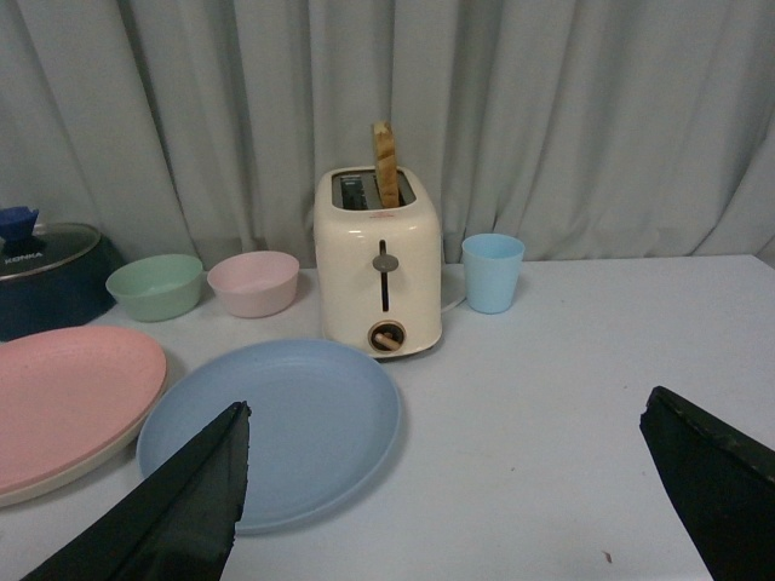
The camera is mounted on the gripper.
- the blue plate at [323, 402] lateral side vs the fingertips: left
- fingertip approach offset of the blue plate (centimetres): 28.4
